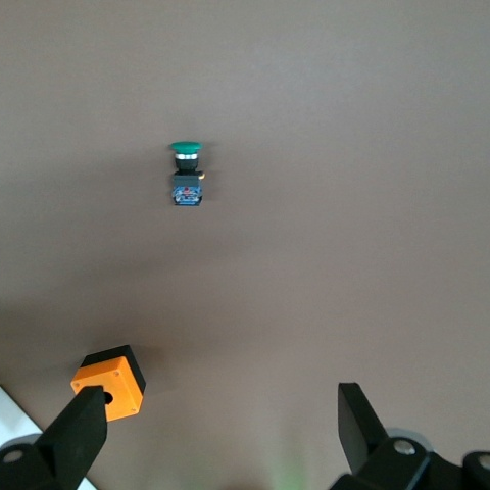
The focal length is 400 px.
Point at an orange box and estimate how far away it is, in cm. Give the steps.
Pixel: (110, 384)
Edge pixels: (99, 352), (118, 419)
Span in the image = √((118 - 99)² + (419 - 352)²) = 70 px
True span ≈ 10.0 cm
Distance from the camera = focal length · true span / span in the image = 400 · 10.0 / 70 = 57.1 cm
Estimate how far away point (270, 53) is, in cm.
48.6
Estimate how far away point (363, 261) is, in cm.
58.1
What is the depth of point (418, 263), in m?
0.587
